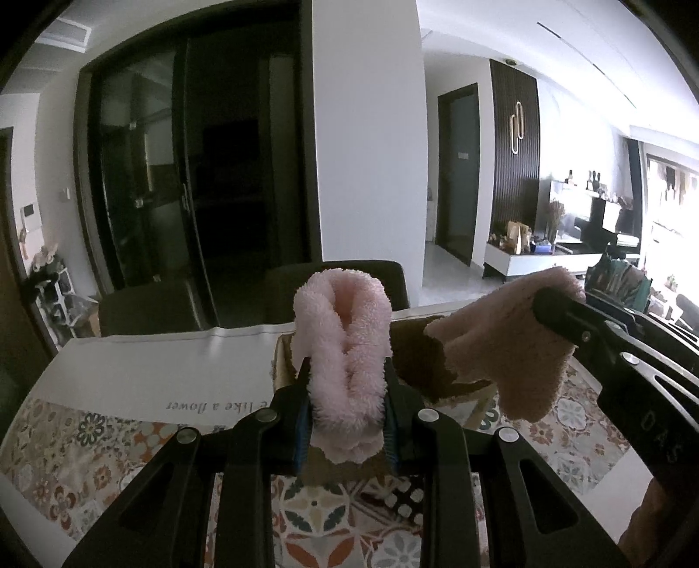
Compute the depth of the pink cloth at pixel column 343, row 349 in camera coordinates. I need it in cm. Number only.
10.8
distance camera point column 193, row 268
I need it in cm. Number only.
146.2
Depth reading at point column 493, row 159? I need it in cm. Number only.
204.7
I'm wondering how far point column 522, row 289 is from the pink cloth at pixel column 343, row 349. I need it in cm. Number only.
9.3
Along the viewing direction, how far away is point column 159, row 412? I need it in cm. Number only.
37.9
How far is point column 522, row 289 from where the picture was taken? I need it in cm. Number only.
11.4
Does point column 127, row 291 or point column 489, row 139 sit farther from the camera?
point column 489, row 139
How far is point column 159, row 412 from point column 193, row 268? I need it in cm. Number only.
129.6
